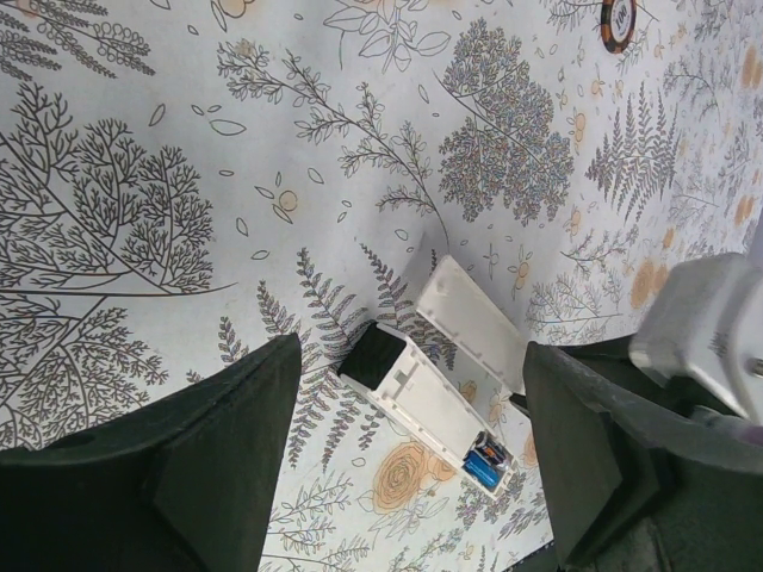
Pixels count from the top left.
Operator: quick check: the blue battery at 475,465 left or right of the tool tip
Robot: right
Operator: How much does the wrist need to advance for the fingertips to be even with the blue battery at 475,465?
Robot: 0.024m
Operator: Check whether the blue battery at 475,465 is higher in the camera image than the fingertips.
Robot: no
